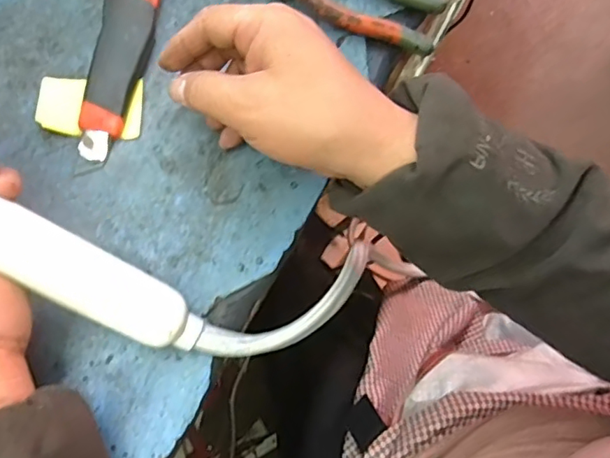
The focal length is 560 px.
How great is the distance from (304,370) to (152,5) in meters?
0.380

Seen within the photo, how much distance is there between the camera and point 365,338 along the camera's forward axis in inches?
24.71

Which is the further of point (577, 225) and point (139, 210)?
point (139, 210)

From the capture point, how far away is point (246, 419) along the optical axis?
1071mm

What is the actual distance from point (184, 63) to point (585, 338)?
0.955ft

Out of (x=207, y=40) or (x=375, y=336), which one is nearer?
(x=207, y=40)

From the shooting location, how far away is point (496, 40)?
55.98 inches

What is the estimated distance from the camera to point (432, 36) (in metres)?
0.470

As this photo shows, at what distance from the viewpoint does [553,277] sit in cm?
33.2

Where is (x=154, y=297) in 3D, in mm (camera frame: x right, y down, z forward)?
(-85, 38, 309)

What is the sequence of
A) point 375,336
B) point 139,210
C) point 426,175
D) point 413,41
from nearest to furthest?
point 426,175 < point 139,210 < point 413,41 < point 375,336

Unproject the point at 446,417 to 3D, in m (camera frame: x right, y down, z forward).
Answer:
(0.104, 0.141, 0.453)

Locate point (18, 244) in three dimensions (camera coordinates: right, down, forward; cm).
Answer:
(-14.8, 0.8, 27.5)

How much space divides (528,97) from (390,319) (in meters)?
0.970

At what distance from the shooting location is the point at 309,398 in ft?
1.918

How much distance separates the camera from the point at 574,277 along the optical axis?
32.8cm

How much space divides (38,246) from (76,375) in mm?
81

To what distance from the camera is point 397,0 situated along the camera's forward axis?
42.7cm

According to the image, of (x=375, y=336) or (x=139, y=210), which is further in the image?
(x=375, y=336)

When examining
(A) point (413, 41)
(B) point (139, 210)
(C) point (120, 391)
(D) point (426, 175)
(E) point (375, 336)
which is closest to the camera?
(D) point (426, 175)

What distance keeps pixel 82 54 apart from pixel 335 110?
0.210 metres

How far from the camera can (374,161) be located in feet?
0.986

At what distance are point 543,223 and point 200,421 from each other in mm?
904
